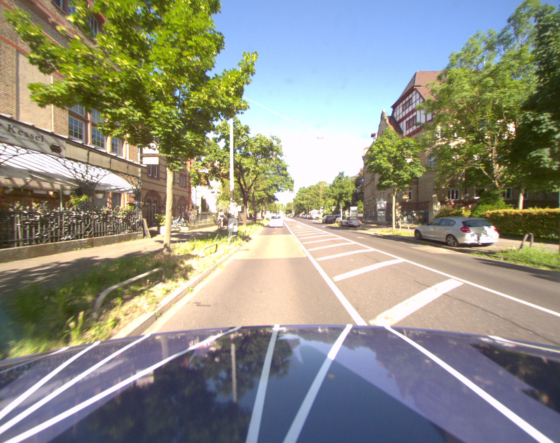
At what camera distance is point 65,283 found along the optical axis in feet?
12.2

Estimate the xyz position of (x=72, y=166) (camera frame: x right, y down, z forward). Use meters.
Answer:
(-8.56, -2.27, 8.70)

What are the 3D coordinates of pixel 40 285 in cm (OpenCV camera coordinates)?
(-477, 127, 424)

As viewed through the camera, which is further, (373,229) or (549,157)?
(373,229)

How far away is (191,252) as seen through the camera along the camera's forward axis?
26.7ft

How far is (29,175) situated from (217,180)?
1209 cm

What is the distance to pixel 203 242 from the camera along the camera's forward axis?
31.8 feet

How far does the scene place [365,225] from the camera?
27.2 m

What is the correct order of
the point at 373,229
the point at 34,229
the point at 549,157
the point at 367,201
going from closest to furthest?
the point at 34,229, the point at 549,157, the point at 373,229, the point at 367,201

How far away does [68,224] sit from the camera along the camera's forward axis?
7.07m

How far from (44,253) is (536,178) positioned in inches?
626

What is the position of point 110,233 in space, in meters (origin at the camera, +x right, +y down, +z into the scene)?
(-7.05, 0.51, 8.87)

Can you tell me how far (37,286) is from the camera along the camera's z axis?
4.22 meters

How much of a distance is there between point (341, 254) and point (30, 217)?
9936 mm

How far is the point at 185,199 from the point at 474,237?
2952cm

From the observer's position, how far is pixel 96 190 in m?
8.24

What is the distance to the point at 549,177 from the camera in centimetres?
737

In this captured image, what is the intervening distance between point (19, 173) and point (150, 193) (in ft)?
54.0

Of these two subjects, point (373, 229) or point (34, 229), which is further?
point (373, 229)

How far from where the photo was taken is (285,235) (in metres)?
17.0

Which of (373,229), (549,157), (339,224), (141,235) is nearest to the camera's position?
(549,157)

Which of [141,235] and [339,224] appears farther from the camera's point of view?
[339,224]

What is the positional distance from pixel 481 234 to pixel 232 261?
10.8m
